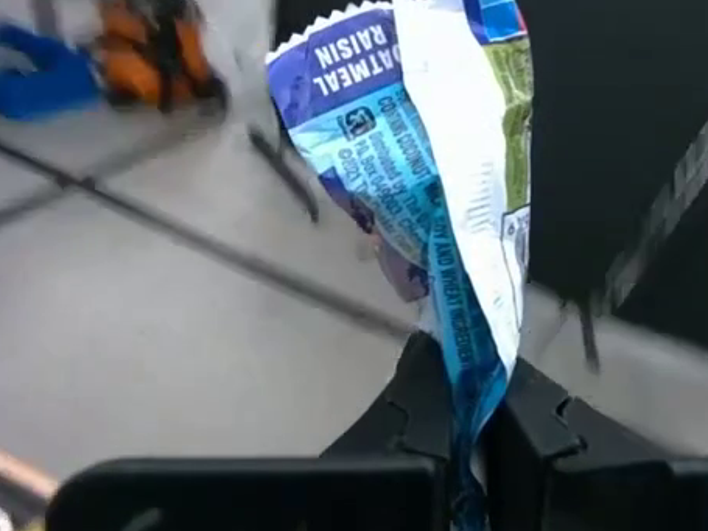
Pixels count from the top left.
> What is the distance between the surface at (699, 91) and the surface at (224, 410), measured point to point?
1.66 meters.
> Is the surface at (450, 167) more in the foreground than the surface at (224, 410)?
Yes.
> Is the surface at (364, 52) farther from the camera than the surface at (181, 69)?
No.
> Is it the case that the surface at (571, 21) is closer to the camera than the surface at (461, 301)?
No.
